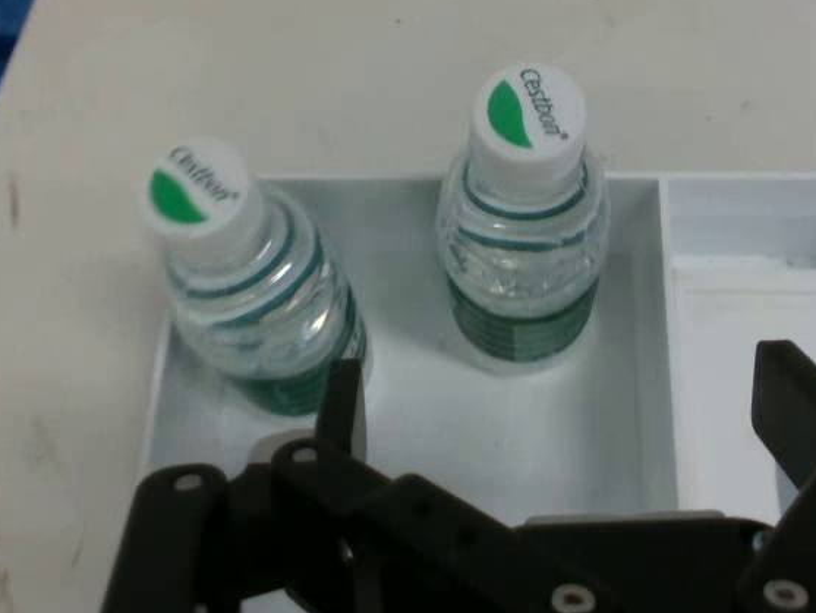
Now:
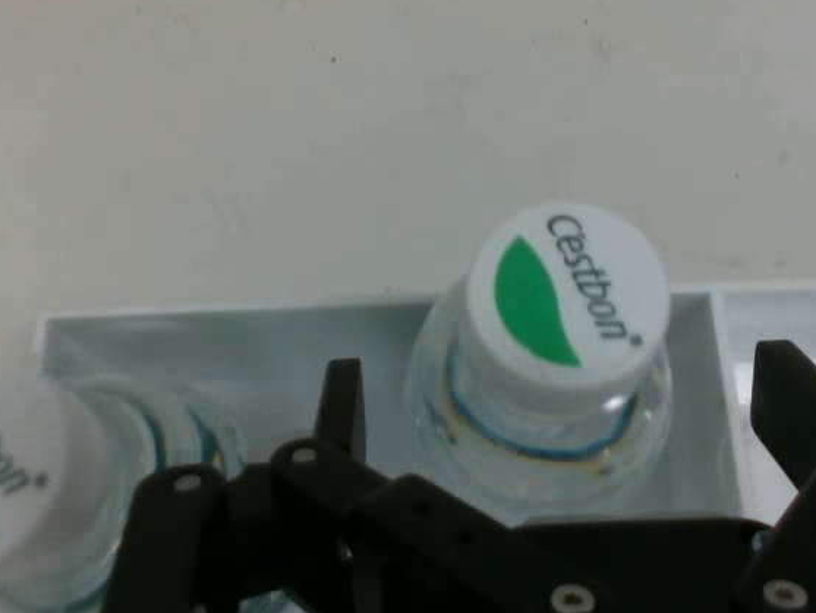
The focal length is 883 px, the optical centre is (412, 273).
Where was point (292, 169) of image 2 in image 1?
[358, 103]
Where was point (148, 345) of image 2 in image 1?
hidden
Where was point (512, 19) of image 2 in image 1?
out of view
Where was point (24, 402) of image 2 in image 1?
[219, 161]
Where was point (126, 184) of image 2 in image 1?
[231, 110]
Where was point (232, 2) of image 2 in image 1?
out of view
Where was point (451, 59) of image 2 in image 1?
[487, 24]
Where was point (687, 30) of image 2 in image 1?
[677, 6]
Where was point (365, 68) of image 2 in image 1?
[419, 28]
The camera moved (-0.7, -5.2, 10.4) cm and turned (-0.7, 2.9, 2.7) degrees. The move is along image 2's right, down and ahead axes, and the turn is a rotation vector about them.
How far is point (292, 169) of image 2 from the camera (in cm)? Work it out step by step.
Match in image 1: (358, 103)
Lens distortion: small
Without the rotation = (358, 103) rotated by (0.7, -2.9, -2.7) degrees = (305, 95)
Parallax in y = 95 - 169 = -74 px
Pixels from centre = 95 - 273 = -178 px
Depth = (focal length * move down - pixels from centre * move ahead) / parallax = (883 * (-5.2) - (-178) * 10.4) / (-74) = (-4591.6 - (-1851.2)) / (-74) = -2740.4 / (-74) = 37.0 cm
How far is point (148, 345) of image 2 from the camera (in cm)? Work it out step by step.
Match in image 1: hidden, so can't triangulate
Depth ~ 28.1 cm
